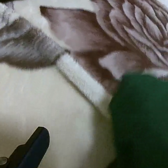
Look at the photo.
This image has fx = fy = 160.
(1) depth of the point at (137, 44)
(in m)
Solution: About 0.328m from the camera.
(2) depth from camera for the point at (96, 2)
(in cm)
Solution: Close to 33.7cm.
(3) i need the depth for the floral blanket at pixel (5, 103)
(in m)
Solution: Approximately 0.226m.
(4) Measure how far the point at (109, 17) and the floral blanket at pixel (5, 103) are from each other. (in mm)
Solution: About 274mm apart.
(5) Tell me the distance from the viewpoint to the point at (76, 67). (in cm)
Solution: That's 24.7cm.
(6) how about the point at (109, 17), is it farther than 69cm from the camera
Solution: No
